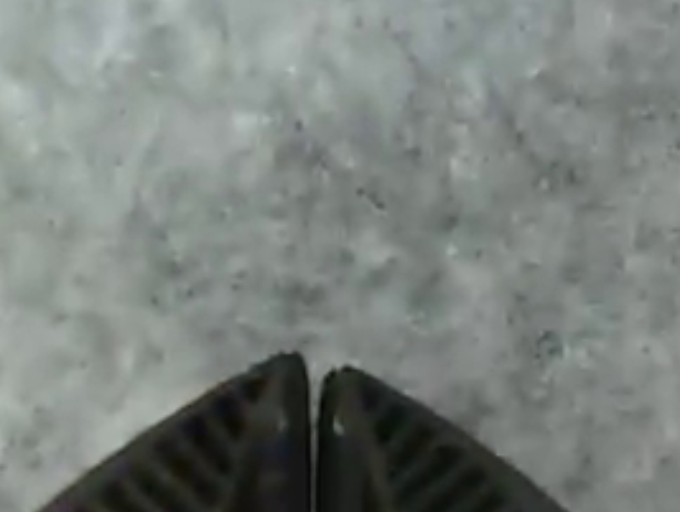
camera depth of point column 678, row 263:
13.8 centimetres.
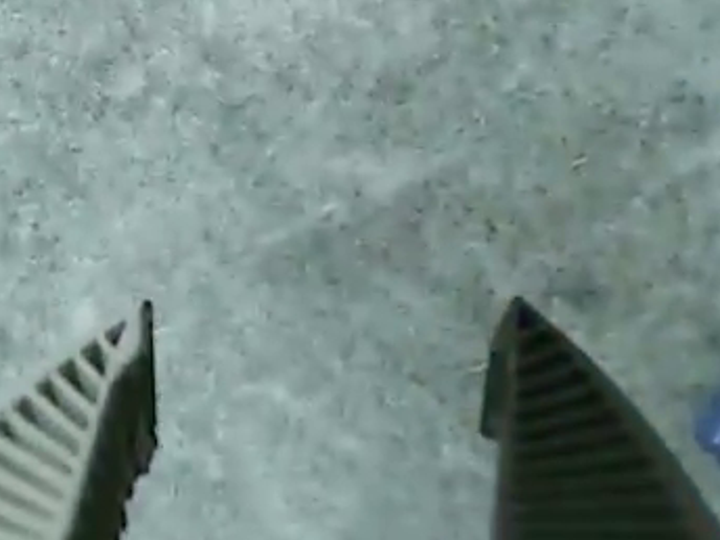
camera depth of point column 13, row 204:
14.9 centimetres.
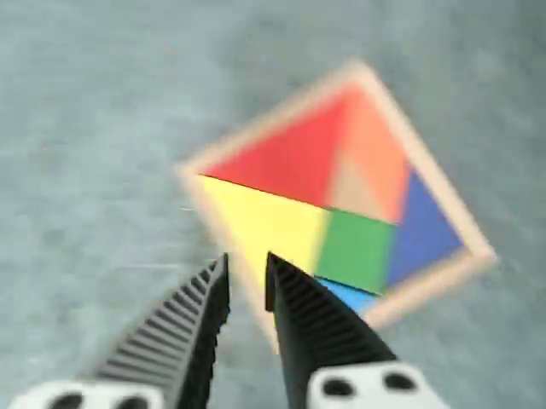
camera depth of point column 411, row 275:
19.9 centimetres.
